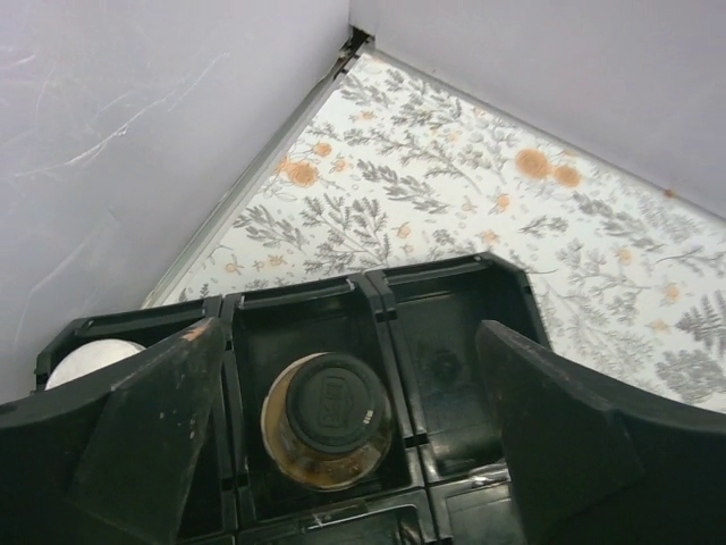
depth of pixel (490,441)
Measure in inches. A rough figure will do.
Pixel (490,441) sits about 15 in away.

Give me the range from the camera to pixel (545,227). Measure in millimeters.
Around 466 mm.

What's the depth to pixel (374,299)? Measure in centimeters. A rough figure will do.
Somewhere near 33 cm.

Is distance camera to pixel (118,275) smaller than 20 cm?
No

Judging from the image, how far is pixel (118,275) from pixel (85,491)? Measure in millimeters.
Straight line: 347 mm.

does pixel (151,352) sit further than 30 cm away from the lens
No

